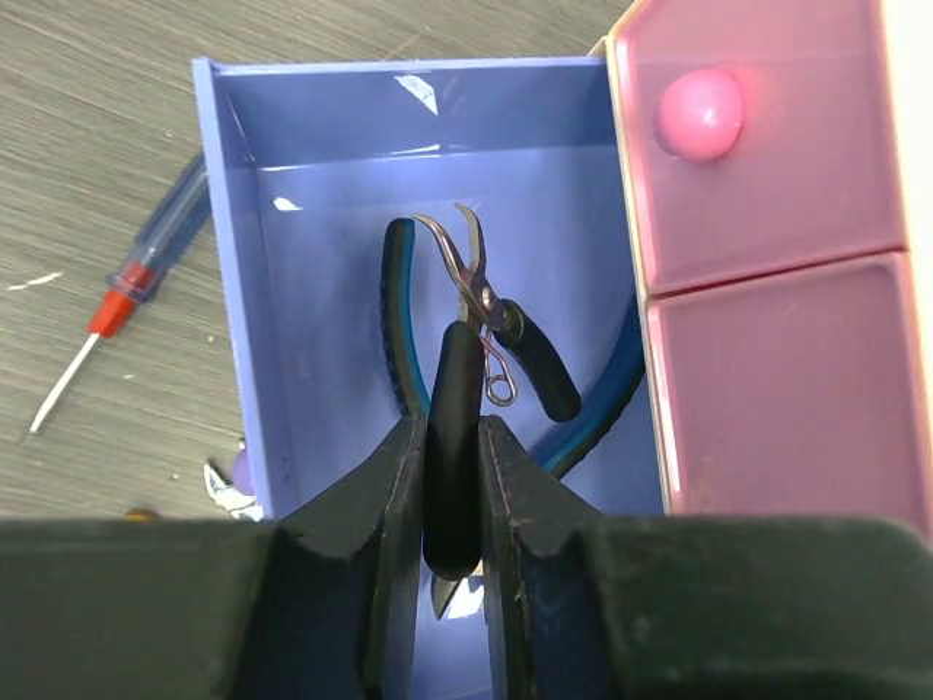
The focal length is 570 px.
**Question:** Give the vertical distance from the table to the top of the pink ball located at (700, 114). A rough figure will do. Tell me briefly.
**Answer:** It reaches 21 cm.

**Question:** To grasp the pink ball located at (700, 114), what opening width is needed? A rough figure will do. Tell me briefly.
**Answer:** That'd be about 2 cm.

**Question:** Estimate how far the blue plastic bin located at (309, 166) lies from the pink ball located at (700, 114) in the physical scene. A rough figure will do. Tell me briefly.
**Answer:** About 15 cm.

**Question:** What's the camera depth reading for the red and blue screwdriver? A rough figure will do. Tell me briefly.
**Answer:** Estimated at 27 cm.

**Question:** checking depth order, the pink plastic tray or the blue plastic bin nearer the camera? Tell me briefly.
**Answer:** The pink plastic tray is nearer.

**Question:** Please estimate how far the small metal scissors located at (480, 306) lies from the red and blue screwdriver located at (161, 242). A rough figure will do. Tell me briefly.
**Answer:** Close to 19 cm.

